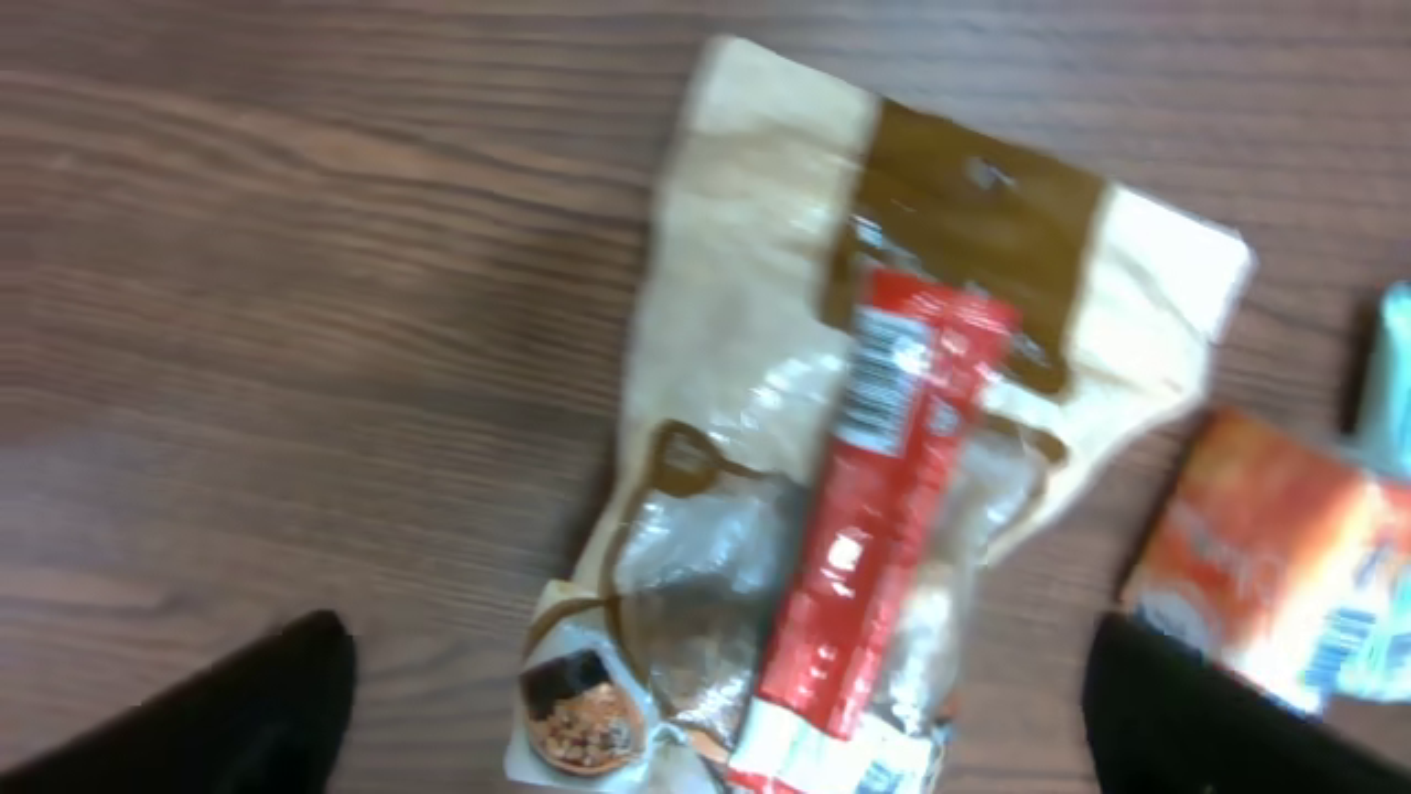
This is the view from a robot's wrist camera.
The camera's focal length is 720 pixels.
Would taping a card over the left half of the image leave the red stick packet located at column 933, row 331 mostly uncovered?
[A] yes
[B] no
A

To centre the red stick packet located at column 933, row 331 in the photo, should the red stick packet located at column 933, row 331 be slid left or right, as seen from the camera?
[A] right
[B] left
B

